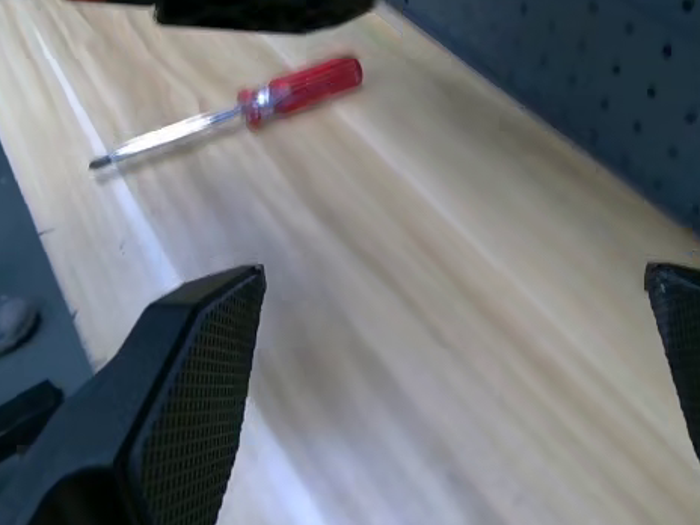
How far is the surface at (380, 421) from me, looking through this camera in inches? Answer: 10.2
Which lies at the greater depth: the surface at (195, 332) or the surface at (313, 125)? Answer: surface at (313, 125)
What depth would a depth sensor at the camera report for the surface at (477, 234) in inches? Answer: 12.4
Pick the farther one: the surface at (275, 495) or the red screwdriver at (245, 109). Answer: red screwdriver at (245, 109)
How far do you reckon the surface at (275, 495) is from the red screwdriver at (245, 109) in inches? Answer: 9.2
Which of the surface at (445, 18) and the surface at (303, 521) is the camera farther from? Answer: surface at (445, 18)
